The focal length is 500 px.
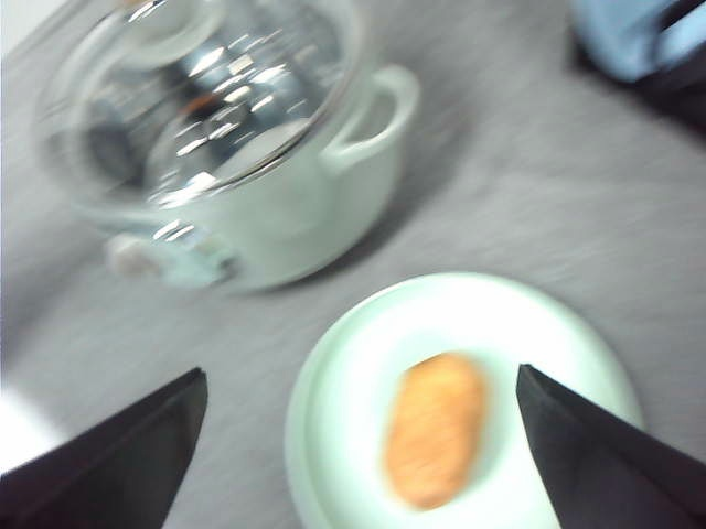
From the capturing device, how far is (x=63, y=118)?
36.5cm

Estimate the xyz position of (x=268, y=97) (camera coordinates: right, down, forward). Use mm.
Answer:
(-85, -149, 451)

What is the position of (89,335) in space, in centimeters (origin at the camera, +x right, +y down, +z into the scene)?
(-23.5, 6.3, 43.3)

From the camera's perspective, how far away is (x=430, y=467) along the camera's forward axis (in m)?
0.268

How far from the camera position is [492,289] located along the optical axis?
1.113 ft

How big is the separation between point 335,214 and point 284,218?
0.126ft

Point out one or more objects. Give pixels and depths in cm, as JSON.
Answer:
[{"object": "potato", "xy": [436, 431], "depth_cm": 27.2}, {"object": "steamer", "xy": [288, 211], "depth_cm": 31.7}, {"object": "green plate", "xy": [364, 332], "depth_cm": 35.4}]

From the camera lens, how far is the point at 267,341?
1.270ft

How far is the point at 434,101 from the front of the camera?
46.2cm

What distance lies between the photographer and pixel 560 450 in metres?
0.103

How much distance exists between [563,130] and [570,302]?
154 mm

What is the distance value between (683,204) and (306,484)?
326mm

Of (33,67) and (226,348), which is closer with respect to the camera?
(226,348)

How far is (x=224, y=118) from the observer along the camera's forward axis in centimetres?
45.6

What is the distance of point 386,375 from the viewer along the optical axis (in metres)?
0.346

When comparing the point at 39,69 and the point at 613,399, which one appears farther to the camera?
the point at 39,69

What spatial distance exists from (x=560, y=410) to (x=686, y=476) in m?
0.027

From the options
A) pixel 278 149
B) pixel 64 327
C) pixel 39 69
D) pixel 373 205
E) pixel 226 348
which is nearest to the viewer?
pixel 278 149
